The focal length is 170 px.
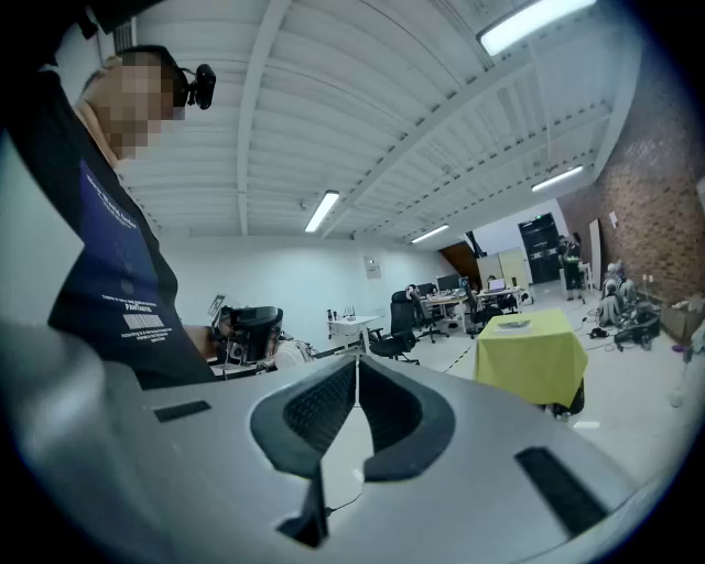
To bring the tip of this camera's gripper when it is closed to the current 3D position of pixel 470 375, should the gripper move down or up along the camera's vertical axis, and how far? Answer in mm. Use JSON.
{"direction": "down", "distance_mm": 1143}

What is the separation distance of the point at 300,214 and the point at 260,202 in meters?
0.842

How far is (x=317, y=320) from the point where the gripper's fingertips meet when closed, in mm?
3558

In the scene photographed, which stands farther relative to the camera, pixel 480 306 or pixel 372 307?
pixel 372 307

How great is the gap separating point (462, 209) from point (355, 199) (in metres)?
3.167

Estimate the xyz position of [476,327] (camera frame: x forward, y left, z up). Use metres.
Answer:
(2.859, -2.511, -1.064)

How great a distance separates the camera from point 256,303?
2932mm

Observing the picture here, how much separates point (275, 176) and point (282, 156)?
380 millimetres

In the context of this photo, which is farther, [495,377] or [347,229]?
[347,229]

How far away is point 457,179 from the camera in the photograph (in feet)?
8.253

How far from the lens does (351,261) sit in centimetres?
419.7

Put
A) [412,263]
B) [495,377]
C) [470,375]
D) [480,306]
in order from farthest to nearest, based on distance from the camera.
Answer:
[412,263]
[480,306]
[470,375]
[495,377]

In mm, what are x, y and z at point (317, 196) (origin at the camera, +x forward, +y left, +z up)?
(2688, 622, 1377)

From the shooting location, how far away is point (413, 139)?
156.4 centimetres

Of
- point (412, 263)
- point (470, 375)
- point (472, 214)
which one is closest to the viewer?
point (470, 375)

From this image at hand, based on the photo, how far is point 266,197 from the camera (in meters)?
2.407

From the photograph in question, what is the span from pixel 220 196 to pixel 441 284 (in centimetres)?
515.8

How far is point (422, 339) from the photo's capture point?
3385 mm

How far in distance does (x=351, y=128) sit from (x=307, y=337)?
359.0 centimetres

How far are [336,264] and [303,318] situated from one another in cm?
147.4

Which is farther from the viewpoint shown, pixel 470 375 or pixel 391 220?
pixel 391 220

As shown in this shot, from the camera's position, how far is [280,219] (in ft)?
10.437

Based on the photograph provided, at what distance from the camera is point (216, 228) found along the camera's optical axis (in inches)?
108.82

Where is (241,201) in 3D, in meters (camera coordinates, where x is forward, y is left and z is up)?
(2.047, 1.644, 1.100)

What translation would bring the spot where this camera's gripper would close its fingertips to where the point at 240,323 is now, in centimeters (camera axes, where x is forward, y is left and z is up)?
(14.5, 19.0, -3.0)

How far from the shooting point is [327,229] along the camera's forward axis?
363.4cm

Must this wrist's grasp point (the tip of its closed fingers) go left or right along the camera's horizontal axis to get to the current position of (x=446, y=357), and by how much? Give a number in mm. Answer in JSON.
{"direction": "right", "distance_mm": 1454}
